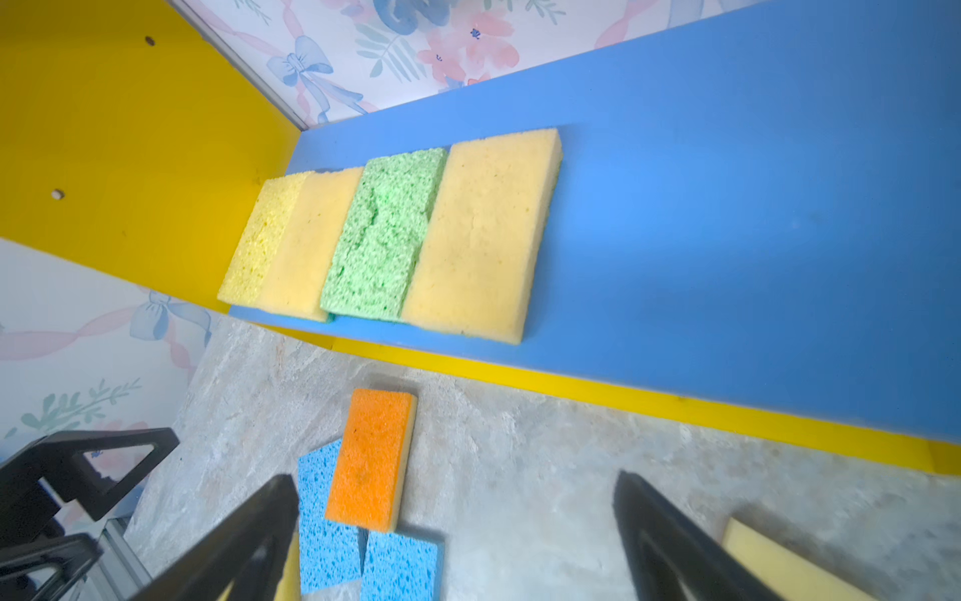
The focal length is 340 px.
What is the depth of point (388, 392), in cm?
35.1
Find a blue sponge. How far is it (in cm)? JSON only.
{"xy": [402, 564], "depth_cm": 29.5}
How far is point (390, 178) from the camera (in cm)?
24.3
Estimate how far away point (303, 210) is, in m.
0.278
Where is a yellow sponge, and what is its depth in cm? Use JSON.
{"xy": [468, 295], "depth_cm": 17.7}
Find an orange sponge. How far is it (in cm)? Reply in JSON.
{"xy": [372, 462], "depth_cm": 32.5}
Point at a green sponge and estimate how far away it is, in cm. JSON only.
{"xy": [388, 216], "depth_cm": 23.1}
